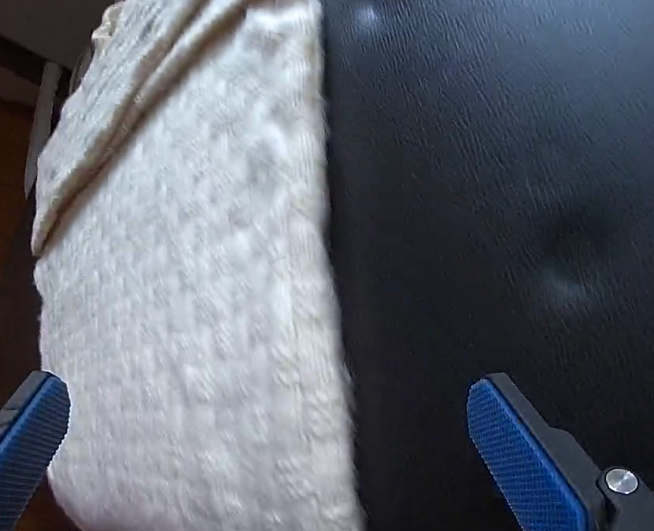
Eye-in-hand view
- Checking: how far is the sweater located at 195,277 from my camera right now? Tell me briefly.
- 251mm, roughly.
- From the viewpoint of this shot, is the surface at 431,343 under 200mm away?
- yes
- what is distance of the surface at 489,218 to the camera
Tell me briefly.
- I'd say 155mm.
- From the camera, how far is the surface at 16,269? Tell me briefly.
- Its depth is about 792mm.
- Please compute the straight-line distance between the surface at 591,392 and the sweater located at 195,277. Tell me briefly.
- Looks like 197mm.
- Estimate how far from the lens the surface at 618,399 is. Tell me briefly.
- Estimated at 114mm.
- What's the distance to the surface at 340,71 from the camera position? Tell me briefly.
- Maybe 219mm.
